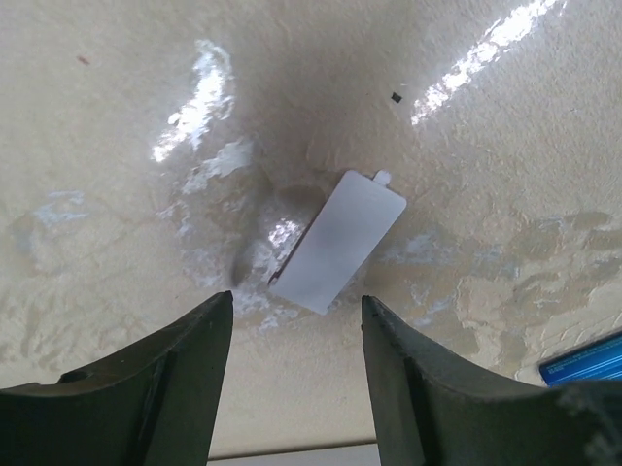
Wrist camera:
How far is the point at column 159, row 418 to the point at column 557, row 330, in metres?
0.160 metres
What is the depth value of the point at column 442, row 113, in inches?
4.5 inches
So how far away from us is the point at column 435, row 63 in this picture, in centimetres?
10.6 centimetres
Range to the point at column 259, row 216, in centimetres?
13.6 centimetres
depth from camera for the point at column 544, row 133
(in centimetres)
11.5 centimetres
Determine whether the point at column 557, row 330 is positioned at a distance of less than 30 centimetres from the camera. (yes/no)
yes
